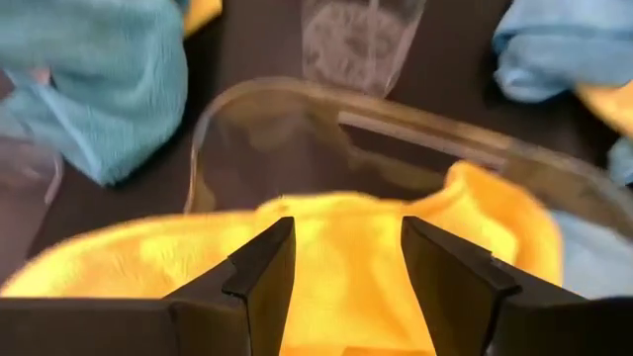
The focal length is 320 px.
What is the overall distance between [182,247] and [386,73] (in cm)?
17.1

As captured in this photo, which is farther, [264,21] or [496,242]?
[264,21]

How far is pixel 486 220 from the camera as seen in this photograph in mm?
132

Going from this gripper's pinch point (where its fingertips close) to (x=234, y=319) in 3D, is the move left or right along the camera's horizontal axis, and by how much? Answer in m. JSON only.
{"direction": "left", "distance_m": 0.024}

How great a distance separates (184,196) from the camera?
225 mm

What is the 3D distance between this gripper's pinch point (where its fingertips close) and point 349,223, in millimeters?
30

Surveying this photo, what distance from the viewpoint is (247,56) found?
0.891 feet

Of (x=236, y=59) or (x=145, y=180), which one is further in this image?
(x=236, y=59)

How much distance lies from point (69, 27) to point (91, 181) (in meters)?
0.11

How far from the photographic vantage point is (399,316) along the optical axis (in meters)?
0.13

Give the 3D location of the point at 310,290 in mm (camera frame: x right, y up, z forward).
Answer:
(-4, -47, 138)

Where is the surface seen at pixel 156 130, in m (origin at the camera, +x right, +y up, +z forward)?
(-0.113, 0.036, 0.222)

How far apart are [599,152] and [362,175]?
0.18 meters

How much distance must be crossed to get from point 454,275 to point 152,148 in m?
0.22

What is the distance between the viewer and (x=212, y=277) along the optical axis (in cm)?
6.5

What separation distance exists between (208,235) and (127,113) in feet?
0.43

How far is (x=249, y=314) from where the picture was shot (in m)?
0.06

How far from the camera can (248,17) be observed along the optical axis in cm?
28.8

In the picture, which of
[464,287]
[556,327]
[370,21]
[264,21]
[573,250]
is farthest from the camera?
[264,21]

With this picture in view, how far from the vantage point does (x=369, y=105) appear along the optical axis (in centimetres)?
25.0

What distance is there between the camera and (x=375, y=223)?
0.14 meters

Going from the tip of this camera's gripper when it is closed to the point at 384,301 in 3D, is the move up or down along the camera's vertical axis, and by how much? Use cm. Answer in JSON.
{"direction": "down", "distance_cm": 3.2}

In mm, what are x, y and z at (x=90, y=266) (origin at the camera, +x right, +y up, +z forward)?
(-105, -39, 145)

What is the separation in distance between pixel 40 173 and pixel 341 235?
8.71 inches

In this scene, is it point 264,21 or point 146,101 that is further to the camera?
point 264,21

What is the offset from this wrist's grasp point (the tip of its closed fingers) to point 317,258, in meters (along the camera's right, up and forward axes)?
(-0.011, -0.015, 0.030)

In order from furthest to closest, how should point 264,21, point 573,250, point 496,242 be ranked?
point 264,21 > point 573,250 > point 496,242
